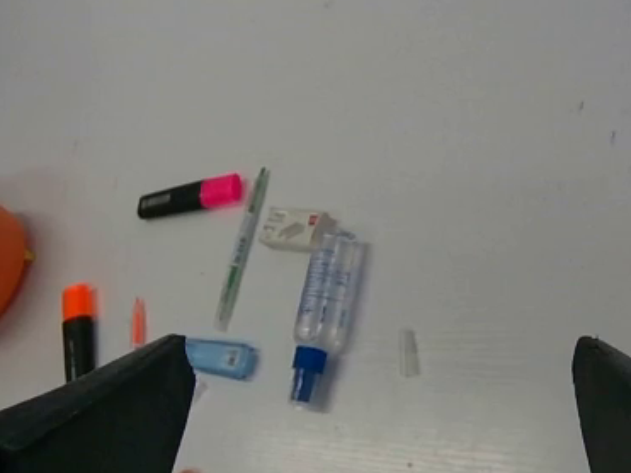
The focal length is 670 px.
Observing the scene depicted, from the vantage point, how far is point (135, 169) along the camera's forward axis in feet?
2.20

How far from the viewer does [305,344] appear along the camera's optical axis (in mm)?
473

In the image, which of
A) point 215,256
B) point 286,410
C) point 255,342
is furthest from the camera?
point 215,256

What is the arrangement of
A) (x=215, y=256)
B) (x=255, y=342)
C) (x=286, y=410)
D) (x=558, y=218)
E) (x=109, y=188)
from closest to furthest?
(x=558, y=218) → (x=286, y=410) → (x=255, y=342) → (x=215, y=256) → (x=109, y=188)

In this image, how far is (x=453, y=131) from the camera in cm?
51.6

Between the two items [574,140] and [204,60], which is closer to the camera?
[574,140]

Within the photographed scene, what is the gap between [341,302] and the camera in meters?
0.48

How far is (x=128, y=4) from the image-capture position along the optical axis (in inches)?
31.13

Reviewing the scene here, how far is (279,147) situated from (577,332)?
305 mm

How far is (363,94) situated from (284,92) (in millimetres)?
81

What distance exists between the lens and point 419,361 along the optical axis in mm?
452

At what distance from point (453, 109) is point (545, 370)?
0.22 metres

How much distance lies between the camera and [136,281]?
60.7 centimetres

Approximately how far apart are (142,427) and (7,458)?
0.133 feet

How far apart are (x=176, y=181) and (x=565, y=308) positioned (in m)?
0.38

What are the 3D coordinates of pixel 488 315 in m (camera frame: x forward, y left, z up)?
(0.441, -0.118, -0.054)

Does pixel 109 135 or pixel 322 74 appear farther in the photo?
pixel 109 135

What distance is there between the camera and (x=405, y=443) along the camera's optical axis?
0.43 meters

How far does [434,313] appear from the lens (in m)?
0.46

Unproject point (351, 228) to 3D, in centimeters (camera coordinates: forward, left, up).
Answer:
(52.3, -2.9, 0.6)

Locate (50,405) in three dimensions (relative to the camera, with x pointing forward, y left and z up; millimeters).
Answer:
(105, 40, -26)

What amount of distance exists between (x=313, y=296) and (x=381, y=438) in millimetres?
110

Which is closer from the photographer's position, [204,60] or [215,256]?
[215,256]
